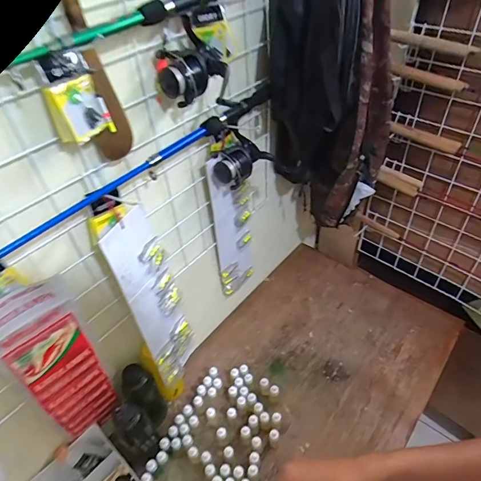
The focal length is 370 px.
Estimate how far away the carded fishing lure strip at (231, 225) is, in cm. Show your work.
Edges: (219, 156), (237, 290)
Physical size ≈ 29.5 cm
Size in pixels = √((237 - 219)² + (290 - 156)²) = 135 px
Distance = focal length × physical size / size in pixels = 370 × 29.5 / 135 = 80.9 cm
